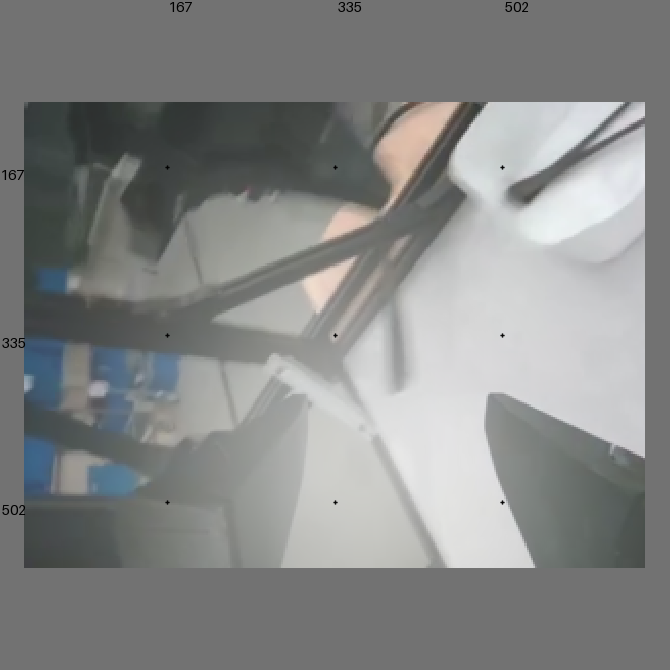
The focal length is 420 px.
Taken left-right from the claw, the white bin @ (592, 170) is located 18.0 cm right.
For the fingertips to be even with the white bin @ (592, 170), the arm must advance 26.3 cm.
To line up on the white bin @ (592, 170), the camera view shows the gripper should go up.
